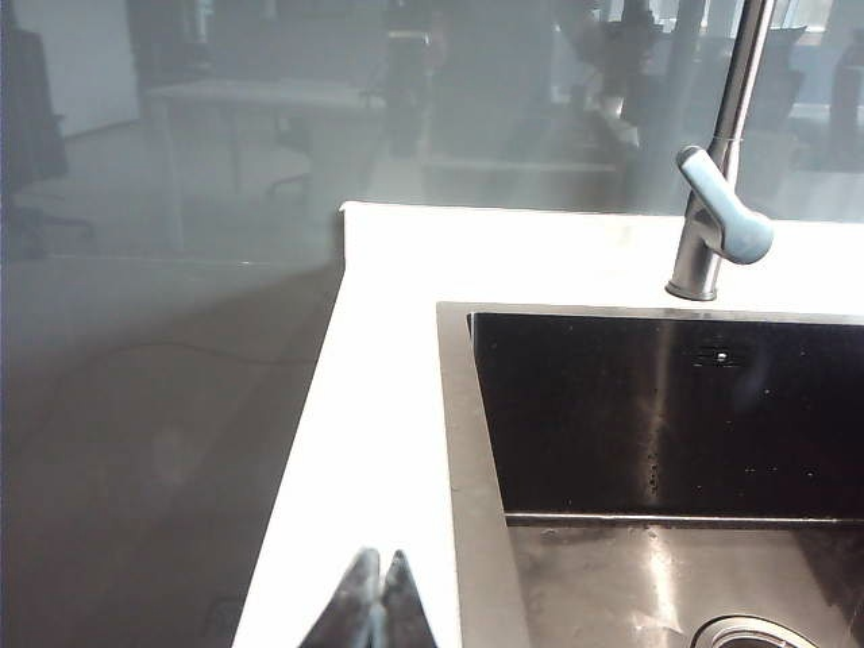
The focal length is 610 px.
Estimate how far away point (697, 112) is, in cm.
59.5
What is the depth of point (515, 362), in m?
0.519
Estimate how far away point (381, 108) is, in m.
0.579
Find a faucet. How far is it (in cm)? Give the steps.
Location: (721, 230)
Edges: (716, 295), (738, 27)
Apparent size = √((738 − 716)² + (295 − 27)²) = 269 px
True size ≈ 22.4 cm
Depth = focal length × true size ÷ apparent size = 610 × 22.4 ÷ 269 = 50.8 cm
